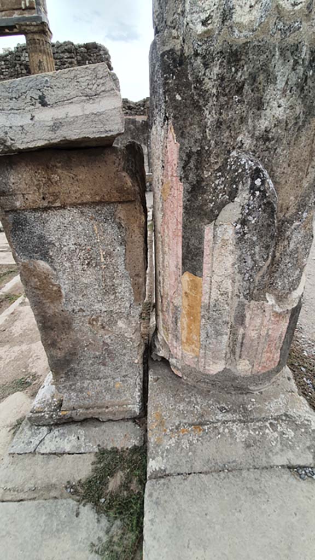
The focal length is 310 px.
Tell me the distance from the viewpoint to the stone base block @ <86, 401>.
Close to 144 centimeters.
